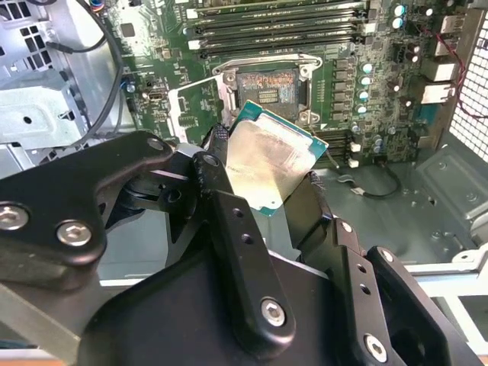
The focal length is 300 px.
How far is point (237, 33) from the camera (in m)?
0.265
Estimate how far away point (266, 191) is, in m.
0.154
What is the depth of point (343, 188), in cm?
32.5
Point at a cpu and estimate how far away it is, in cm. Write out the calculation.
Position in the image: (271, 159)
Edge pixels: (228, 140), (300, 181)
Size in the image = √((300 - 228)² + (181 - 140)²) = 83 px
Real size ≈ 4.1 cm
Depth = focal length × real size / size in the image = 300 × 4.1 / 83 = 14.8 cm
